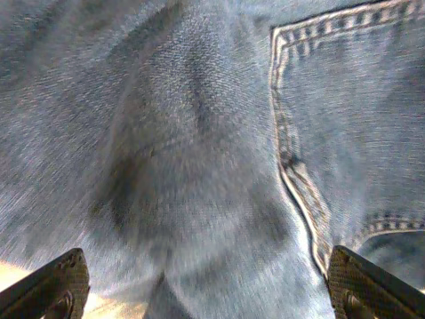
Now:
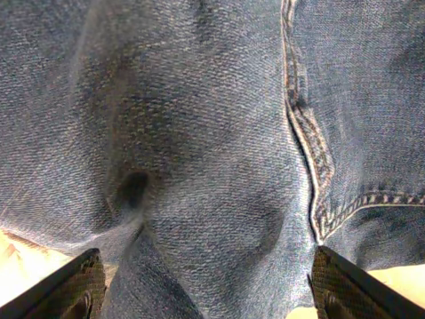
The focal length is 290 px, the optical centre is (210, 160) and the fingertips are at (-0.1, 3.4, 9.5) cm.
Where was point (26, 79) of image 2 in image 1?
[68, 162]
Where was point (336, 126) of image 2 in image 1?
[330, 171]
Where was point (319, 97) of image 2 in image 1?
[311, 148]
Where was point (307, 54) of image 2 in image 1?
[297, 111]
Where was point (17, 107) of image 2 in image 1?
[61, 184]
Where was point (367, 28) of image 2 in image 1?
[353, 78]
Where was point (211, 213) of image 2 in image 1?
[221, 266]
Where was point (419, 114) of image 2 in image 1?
[412, 147]
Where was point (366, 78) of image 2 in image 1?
[359, 119]
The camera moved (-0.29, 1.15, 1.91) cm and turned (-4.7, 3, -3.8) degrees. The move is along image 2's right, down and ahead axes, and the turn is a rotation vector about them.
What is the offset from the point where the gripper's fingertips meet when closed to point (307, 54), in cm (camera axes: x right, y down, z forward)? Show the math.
Match in image 1: (297, 111)
Lens distortion: small
With the camera's turn undone = (297, 111) rotated by (4.7, -3, 3.8) degrees = (286, 92)
Parallax in y = 92 − 54 = 38 px
Pixels from centre = 92 − 160 = -68 px
Depth = (focal length × move down − pixels from centre × move ahead) / parallax = (290 × 1.15 − (-68) × 1.91) / 38 = (333.5 − (-129.88)) / 38 = 463.38 / 38 = 12.2 cm
Right of the camera = (x − centre x) × depth / focal length = (307 − 210) × 12.2 / 290 = 4.1 cm
Down from the camera = (y − centre y) × depth / focal length = (54 − 160) × 12.2 / 290 = -4.5 cm
From the fingertips = (right, down, depth) − fingertips = (4.1, -4.5, 12.2) − (-0.1, 3.4, 9.5) = (4.2, -7.9, 2.7) cm
Between the fingers? no
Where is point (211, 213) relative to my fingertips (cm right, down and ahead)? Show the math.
Match in image 1: (221, 266)
Lens distortion: small, but the shift is too small to rely on once the turn is undone
Estimated depth ≈ 10.2 cm
Right of the camera = (x − centre x) × depth / focal length = (211 − 210) × 10.2 / 290 = 0.0 cm
Down from the camera = (y − centre y) × depth / focal length = (213 − 160) × 10.2 / 290 = 1.9 cm
From the fingertips = (right, down, depth) − fingertips = (0.0, 1.9, 10.2) − (-0.1, 3.4, 9.5) = (0.1, -1.5, 0.7) cm
Between the fingers? maybe
